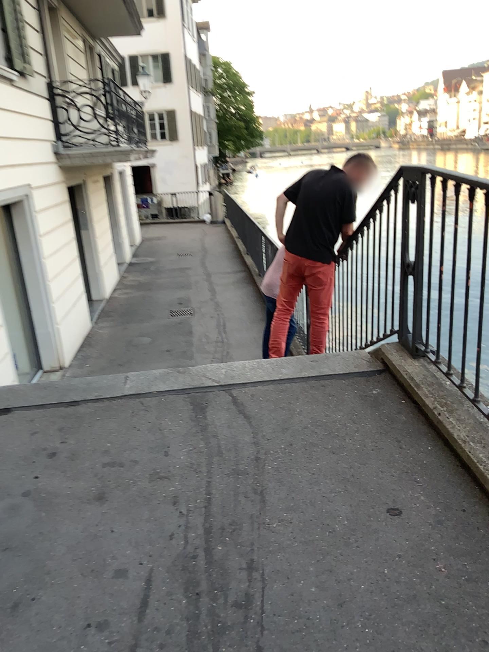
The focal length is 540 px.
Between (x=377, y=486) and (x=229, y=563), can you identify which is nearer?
(x=229, y=563)

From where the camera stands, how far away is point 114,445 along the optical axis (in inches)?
101

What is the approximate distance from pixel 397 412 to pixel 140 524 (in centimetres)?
136

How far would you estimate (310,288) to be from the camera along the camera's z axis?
13.5ft

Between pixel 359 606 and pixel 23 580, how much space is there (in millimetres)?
1120

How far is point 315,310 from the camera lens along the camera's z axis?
415 cm

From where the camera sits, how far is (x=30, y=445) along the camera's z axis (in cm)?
262

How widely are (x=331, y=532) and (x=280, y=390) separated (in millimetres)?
1115

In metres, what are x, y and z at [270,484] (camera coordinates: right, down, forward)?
(0.10, 0.66, 2.23)

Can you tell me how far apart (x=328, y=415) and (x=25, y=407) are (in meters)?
1.67

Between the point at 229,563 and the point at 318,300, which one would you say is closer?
the point at 229,563

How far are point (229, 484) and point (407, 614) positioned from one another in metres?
0.85

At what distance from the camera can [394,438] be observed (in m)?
2.49

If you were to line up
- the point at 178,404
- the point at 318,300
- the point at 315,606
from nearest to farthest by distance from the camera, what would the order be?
the point at 315,606
the point at 178,404
the point at 318,300

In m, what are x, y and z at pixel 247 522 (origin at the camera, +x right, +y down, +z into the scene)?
(0.01, 0.74, 2.03)

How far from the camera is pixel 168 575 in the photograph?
1.82 metres

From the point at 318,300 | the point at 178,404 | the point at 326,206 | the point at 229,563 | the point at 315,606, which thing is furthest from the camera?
the point at 318,300

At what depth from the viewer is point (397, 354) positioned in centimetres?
303

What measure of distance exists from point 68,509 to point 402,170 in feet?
7.20

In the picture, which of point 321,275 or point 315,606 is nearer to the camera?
point 315,606

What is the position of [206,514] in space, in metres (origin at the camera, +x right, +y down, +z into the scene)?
(-0.15, 0.74, 2.09)

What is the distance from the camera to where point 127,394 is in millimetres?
3049

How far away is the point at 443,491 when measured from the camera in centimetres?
214
